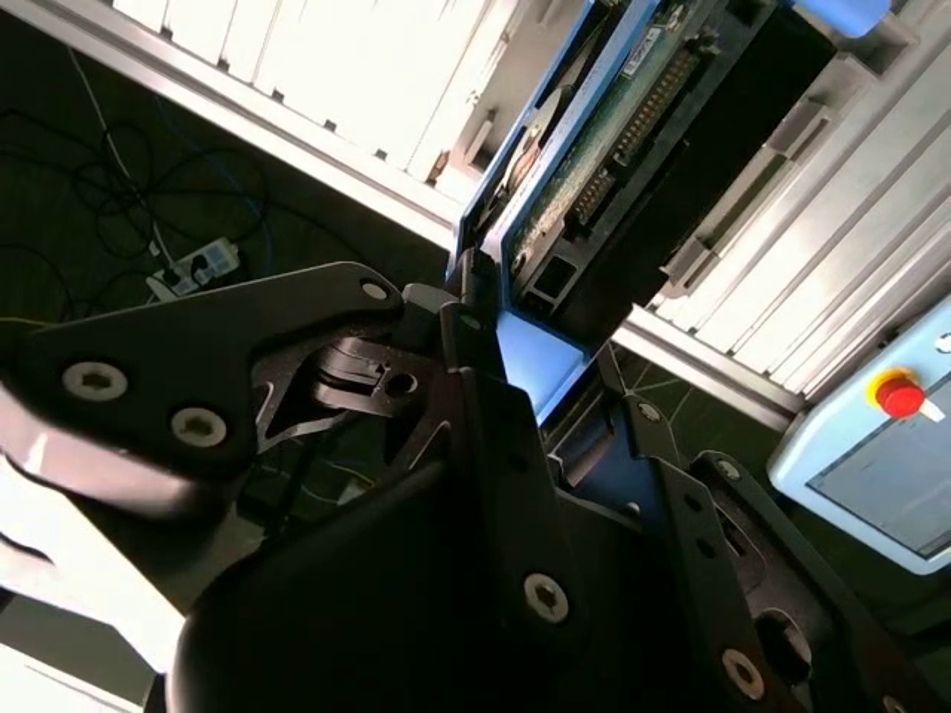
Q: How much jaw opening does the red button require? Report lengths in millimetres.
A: 30 millimetres.
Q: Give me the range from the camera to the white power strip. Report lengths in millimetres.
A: 1361 millimetres.
